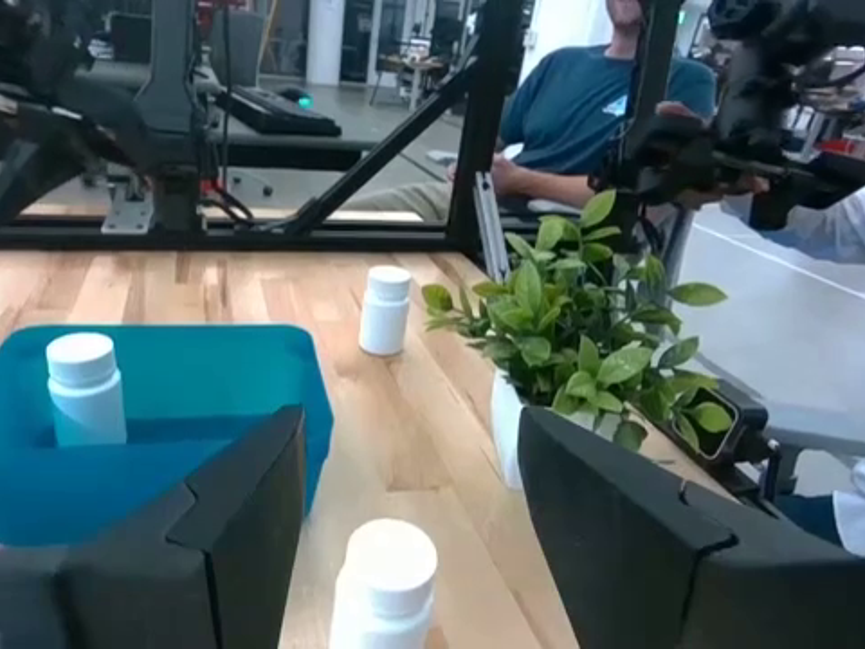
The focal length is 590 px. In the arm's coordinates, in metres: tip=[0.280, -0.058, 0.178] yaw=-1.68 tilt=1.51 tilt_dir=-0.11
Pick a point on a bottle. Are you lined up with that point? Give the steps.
Bottle: pixel (382, 604)
Where the gripper would land if lowered vertically: below the picture
Gap right in the picture ≈ 0.010 m
Gap up in the picture ≈ 0.067 m
Picture right, in the arm's axes = (cos(yaw), sin(yaw)) = (cos(-1.68), sin(-1.68)) = (-0.109, -0.994)
Picture up, in the arm's axes = (-sin(yaw), cos(yaw)) = (0.994, -0.109)
Move = gap right × picture right + gap up × picture up = 0.010 × (-0.109, -0.994) + 0.067 × (0.994, -0.109) = (0.066, -0.017) m
Target = tip + move = (0.280, -0.058) + (0.066, -0.017) = (0.346, -0.075) m
Length of the move = √(0.066² + (-0.017)²) = 0.068 m
Lined up (within 0.02 m)? 0.068 ≥ 0.02, so no
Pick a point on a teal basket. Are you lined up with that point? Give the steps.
Teal basket: pixel (209, 375)
Where the gripper would land if lowered vertically: below the picture
Gap right in the picture ≈ -0.104 m
Gap up in the picture ≈ 0.272 m
Picture right, in the arm's axes = (cos(yaw), sin(yaw)) = (cos(-1.68), sin(-1.68)) = (-0.109, -0.994)
Picture up, in the arm's axes = (-sin(yaw), cos(yaw)) = (0.994, -0.109)
Move = gap right × picture right + gap up × picture up = -0.104 × (-0.109, -0.994) + 0.272 × (0.994, -0.109) = (0.282, 0.074) m
Target = tip + move = (0.280, -0.058) + (0.282, 0.074) = (0.562, 0.016) m
Length of the move = √(0.282² + 0.074²) = 0.292 m
Lined up (within 0.02 m)? 0.292 ≥ 0.02, so no
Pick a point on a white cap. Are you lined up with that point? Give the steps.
White cap: pixel (81, 359)
Where the gripper would land if lowered vertically: below the picture
Gap right in the picture ≈ -0.159 m
Gap up in the picture ≈ 0.199 m
Picture right, in the arm's axes = (cos(yaw), sin(yaw)) = (cos(-1.68), sin(-1.68)) = (-0.109, -0.994)
Picture up, in the arm's axes = (-sin(yaw), cos(yaw)) = (0.994, -0.109)
Move = gap right × picture right + gap up × picture up = -0.159 × (-0.109, -0.994) + 0.199 × (0.994, -0.109) = (0.215, 0.136) m
Target = tip + move = (0.280, -0.058) + (0.215, 0.136) = (0.495, 0.078) m
Length of the move = √(0.215² + 0.136²) = 0.254 m
Lined up (within 0.02 m)? 0.254 ≥ 0.02, so no
